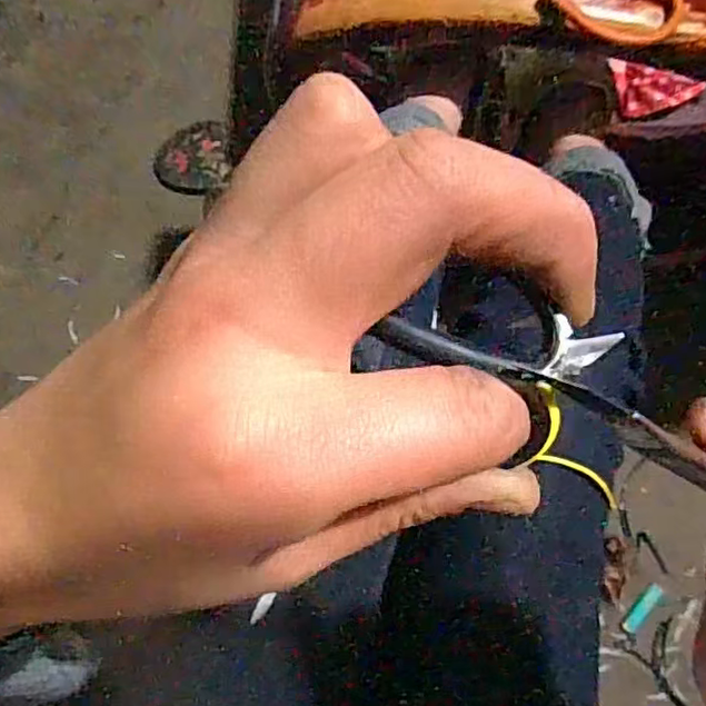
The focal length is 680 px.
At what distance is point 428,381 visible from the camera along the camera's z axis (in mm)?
124

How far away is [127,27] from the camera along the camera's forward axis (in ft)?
3.778

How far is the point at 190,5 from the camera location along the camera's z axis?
1.154 m

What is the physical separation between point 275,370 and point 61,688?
0.170 metres

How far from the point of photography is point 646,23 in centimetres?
52.1

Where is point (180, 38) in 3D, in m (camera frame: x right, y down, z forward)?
(-0.274, -0.483, 1.163)

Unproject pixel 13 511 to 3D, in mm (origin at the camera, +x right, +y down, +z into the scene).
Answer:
(-71, 34, 136)

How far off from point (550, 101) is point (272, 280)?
64.5 cm

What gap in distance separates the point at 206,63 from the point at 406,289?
116.6 centimetres

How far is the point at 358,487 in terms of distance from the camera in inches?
4.49

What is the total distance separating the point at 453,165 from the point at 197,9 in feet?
3.888

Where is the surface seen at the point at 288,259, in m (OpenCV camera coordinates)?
(-0.010, -0.014, 0.112)

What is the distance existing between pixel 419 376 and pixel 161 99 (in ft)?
3.823

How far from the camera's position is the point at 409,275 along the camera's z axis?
0.382 feet

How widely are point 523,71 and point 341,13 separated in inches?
8.31

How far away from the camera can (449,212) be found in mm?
111

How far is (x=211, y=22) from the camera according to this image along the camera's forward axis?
45.73 inches

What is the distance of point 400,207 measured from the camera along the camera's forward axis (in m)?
0.108
